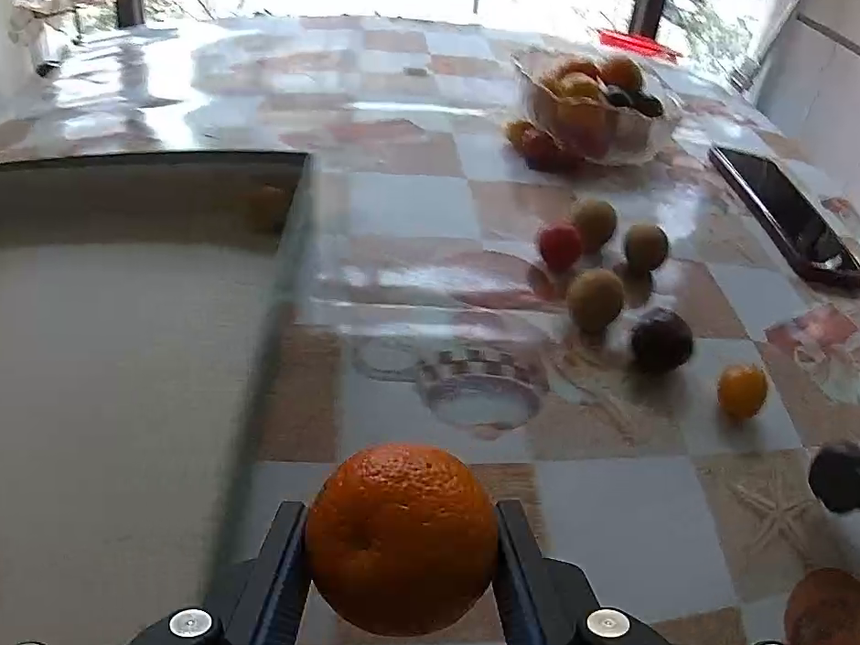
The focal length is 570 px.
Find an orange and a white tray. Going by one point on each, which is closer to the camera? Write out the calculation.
Orange: at (403, 523), depth ≈ 9.6 cm
White tray: at (67, 334), depth ≈ 20.3 cm
Compare the depths: 9.6 < 20.3
Closer: orange
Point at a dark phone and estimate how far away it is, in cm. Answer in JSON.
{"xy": [814, 251], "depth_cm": 29.3}
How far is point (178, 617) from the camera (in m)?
0.08
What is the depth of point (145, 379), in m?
0.19
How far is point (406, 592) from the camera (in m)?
0.09
